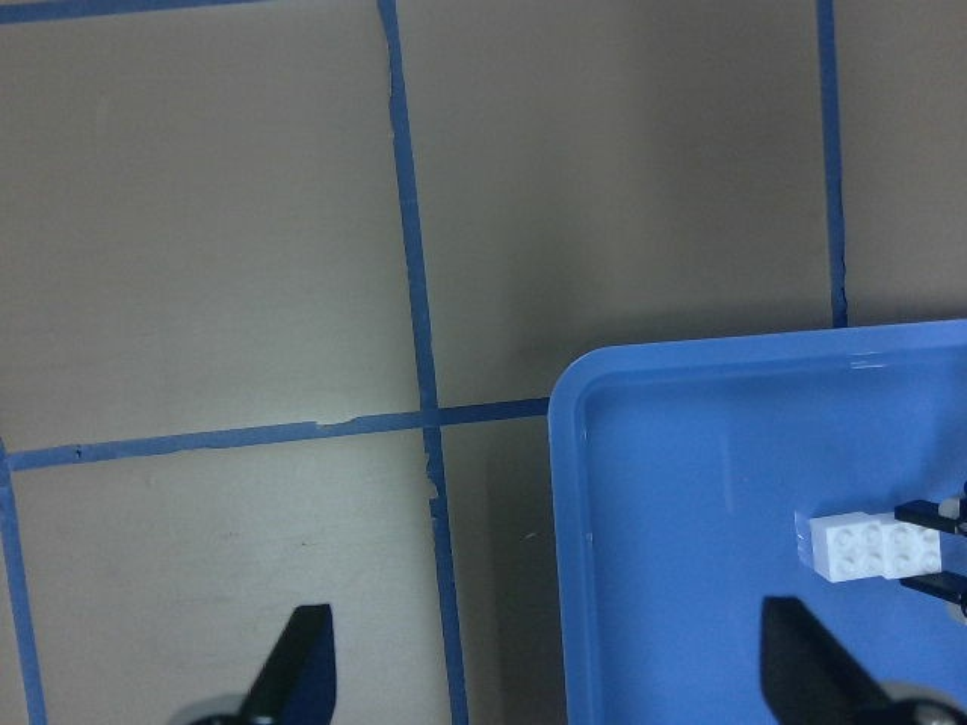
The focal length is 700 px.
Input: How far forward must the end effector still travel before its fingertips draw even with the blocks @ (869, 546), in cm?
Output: about 23cm
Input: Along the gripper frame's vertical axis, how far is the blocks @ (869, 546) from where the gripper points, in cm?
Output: 7cm down
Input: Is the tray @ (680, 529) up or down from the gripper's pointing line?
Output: down
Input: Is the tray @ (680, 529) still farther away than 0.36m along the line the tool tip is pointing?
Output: no
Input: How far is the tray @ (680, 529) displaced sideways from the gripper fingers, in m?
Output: 0.10m to the right
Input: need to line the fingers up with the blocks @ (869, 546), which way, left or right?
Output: right
